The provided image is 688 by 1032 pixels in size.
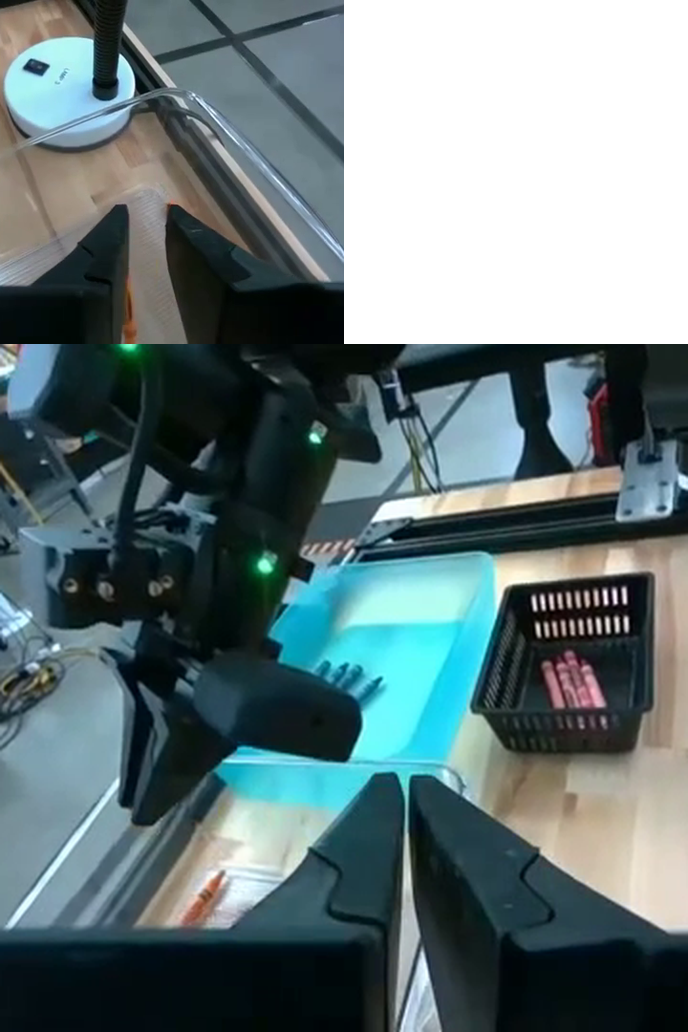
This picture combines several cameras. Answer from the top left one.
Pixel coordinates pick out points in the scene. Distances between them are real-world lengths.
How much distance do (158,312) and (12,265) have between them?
0.375 ft

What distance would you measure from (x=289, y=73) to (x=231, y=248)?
6.258ft

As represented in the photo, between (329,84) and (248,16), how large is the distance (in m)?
0.67

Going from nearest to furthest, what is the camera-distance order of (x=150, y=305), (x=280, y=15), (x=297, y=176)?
(x=150, y=305) → (x=297, y=176) → (x=280, y=15)

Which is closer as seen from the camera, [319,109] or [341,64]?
[319,109]

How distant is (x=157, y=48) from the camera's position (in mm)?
1752

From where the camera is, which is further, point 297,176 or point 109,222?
point 297,176

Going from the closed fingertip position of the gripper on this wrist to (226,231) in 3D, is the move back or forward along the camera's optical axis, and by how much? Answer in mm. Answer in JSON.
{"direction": "forward", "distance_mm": 161}

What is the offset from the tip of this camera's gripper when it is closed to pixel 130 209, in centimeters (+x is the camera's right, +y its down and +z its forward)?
(-2.9, 1.4, 15.4)

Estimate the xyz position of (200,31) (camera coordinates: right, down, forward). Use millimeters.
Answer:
(161, -841, 1891)

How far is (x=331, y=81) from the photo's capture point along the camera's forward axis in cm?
181.8

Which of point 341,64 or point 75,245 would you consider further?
point 341,64

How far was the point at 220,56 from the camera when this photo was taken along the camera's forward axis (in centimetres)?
179.2

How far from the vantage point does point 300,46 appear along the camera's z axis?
6.382 feet

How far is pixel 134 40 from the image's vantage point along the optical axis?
13.91 inches

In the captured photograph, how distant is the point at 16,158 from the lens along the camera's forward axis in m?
0.27

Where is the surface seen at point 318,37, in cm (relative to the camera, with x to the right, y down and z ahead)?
(87.5, -82.0, 202.3)

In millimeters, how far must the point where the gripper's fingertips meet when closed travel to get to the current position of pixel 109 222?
25

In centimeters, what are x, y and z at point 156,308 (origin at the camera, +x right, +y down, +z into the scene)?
(-1.2, 9.9, 22.8)

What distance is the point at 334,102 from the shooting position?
5.683ft

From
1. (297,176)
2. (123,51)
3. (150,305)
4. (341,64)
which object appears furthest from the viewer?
(341,64)

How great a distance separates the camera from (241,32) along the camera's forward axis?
1.94 metres

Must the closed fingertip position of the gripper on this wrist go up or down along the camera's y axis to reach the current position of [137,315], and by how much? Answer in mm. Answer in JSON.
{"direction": "down", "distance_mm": 86}

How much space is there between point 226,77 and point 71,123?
1.56m

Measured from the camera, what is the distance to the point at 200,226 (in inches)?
3.54

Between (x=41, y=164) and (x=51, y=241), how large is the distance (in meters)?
0.07

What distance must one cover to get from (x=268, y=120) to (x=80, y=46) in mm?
1403
